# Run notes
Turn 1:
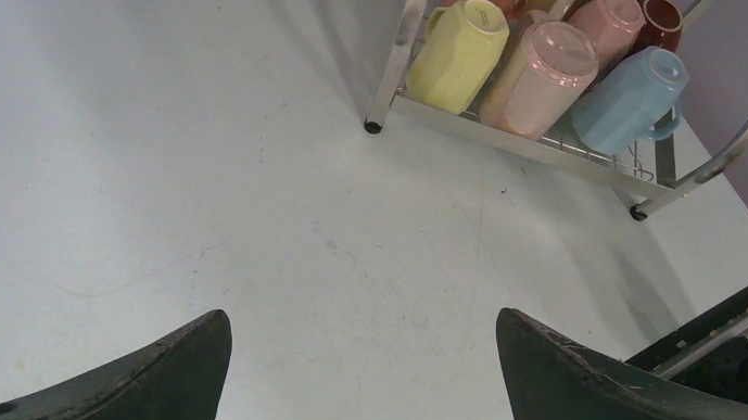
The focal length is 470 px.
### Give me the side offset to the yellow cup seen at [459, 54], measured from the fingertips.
right: 98 mm

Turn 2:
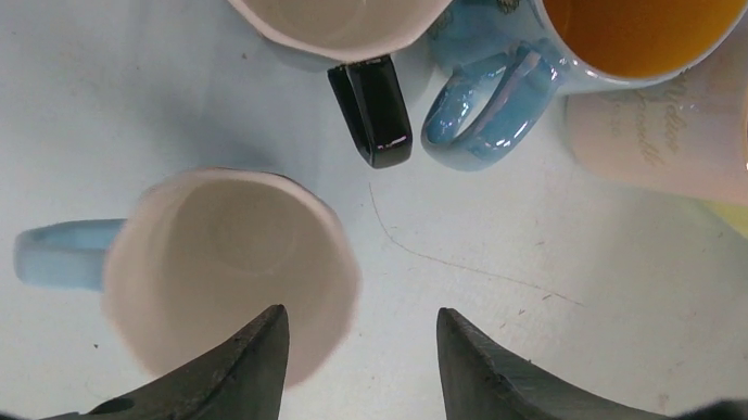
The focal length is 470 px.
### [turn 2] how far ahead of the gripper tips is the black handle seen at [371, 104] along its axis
57 mm

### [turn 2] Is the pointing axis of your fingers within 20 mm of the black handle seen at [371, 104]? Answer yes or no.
no

